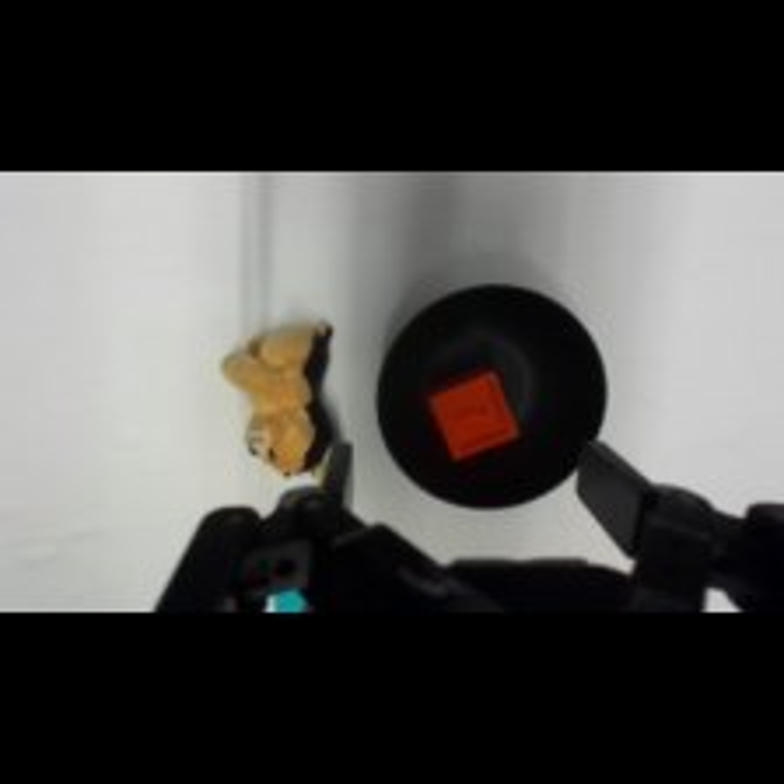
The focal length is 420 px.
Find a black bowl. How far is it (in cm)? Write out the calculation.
Location: (547, 369)
Edges: (379, 397), (603, 397)
Apparent size = 603 - 379 = 224 px
Actual size ≈ 17.6 cm
Distance from the camera = focal length × actual size / apparent size = 420 × 17.6 / 224 = 33.0 cm
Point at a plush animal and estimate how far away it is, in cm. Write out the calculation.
Location: (281, 372)
Edges: (278, 330), (278, 470)
Apparent size = 470 - 330 = 140 px
Actual size ≈ 11.1 cm
Distance from the camera = focal length × actual size / apparent size = 420 × 11.1 / 140 = 33.3 cm
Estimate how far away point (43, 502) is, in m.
0.41
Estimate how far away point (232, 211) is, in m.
0.36
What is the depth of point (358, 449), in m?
0.40
